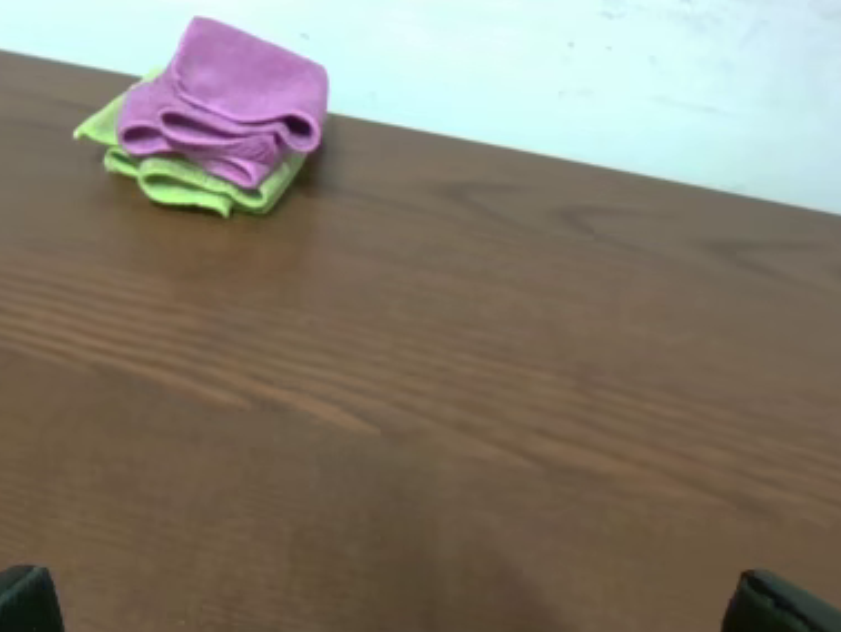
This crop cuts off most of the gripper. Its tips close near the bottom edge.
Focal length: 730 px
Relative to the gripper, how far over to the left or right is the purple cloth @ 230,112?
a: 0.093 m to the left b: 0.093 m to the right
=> a: 0.093 m to the left
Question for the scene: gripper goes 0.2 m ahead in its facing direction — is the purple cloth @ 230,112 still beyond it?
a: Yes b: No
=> a: Yes
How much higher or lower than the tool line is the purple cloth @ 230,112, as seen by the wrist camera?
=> 0.011 m up
